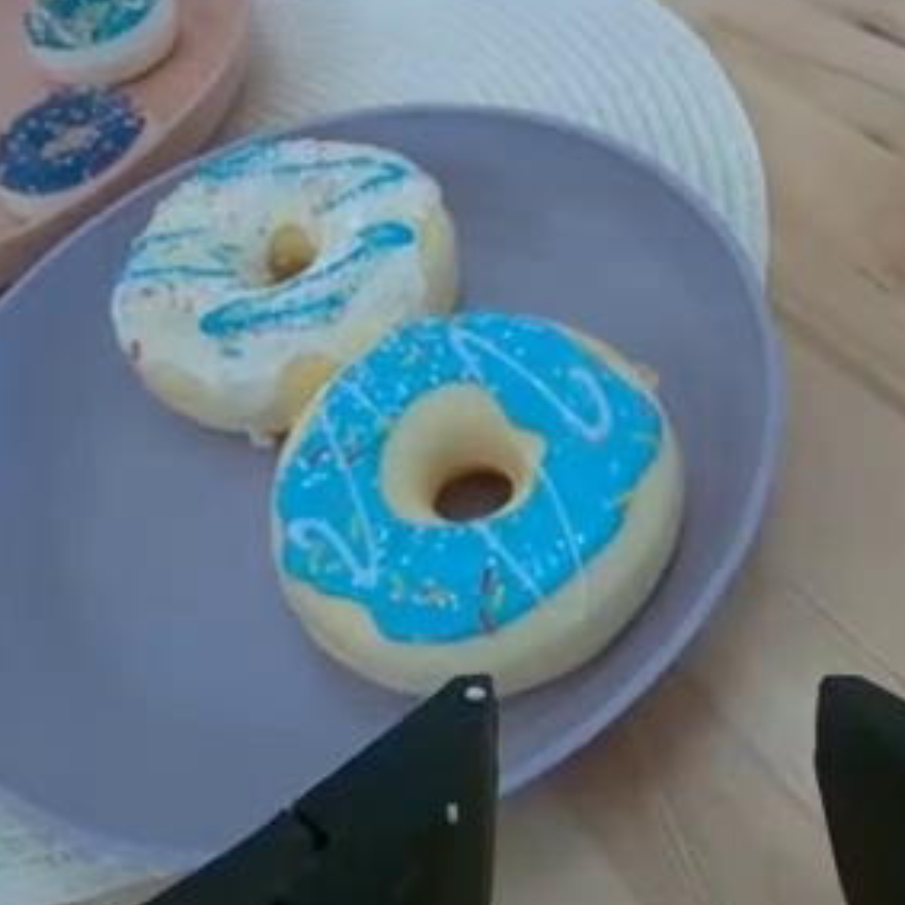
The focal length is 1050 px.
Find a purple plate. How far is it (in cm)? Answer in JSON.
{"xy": [142, 708], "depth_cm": 21.3}
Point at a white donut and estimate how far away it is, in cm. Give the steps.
Position in the image: (295, 247)
Edges: (139, 373), (418, 170)
Span in the image = √((418 − 139)² + (373 − 170)²) = 345 px
Actual span ≈ 8.0 cm
Distance from the camera = focal length × actual span ÷ span in the image = 1050 × 8.0 ÷ 345 = 24.3 cm
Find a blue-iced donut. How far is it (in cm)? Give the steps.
Position in the image: (103, 17)
Edges: (27, 40), (175, 13)
Span in the image = √((175 − 27)² + (40 − 13)²) = 150 px
Actual span ≈ 4.8 cm
Distance from the camera = focal length × actual span ÷ span in the image = 1050 × 4.8 ÷ 150 = 33.6 cm
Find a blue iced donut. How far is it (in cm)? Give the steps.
Position in the image: (68, 135)
Edges: (1, 188), (131, 101)
Span in the image = √((131 − 1)² + (188 − 101)²) = 156 px
Actual span ≈ 4.4 cm
Distance from the camera = focal length × actual span ÷ span in the image = 1050 × 4.4 ÷ 156 = 29.6 cm
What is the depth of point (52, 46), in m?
0.326
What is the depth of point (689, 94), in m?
0.295
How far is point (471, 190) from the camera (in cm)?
26.5
